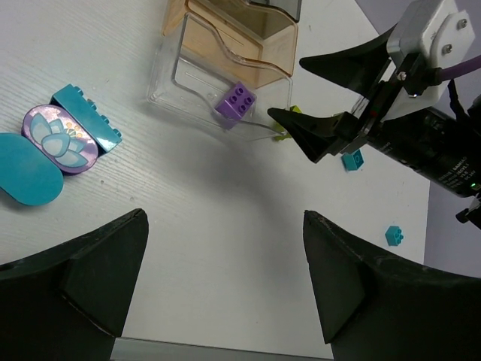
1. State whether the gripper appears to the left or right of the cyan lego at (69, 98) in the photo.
Right.
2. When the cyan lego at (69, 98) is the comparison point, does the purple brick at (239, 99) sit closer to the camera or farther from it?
Farther.
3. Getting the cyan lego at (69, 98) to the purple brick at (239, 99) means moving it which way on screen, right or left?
Right.
